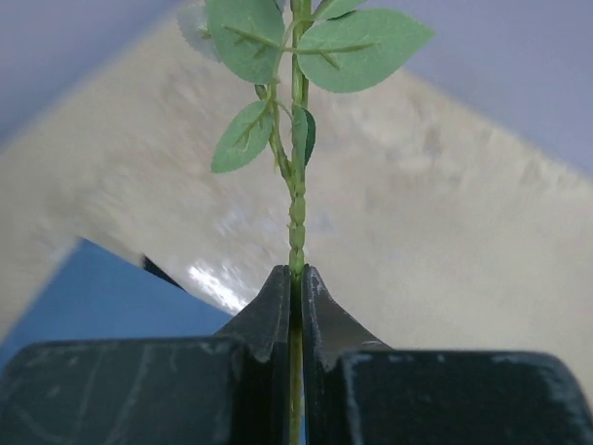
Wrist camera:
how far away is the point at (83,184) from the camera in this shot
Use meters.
around 0.430m
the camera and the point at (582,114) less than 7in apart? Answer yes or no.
no
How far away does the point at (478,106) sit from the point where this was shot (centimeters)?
around 48.4cm
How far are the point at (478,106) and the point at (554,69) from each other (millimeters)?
around 95mm
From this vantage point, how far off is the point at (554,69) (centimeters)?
around 39.9cm
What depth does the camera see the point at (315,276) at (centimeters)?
around 12.8cm
